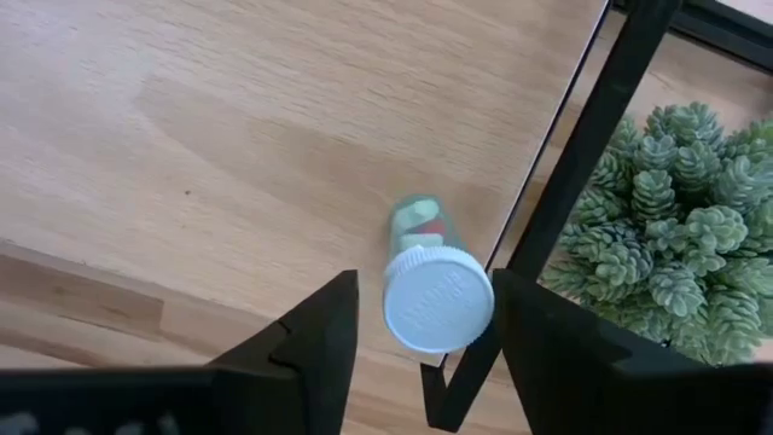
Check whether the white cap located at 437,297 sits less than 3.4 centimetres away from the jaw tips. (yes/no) Yes
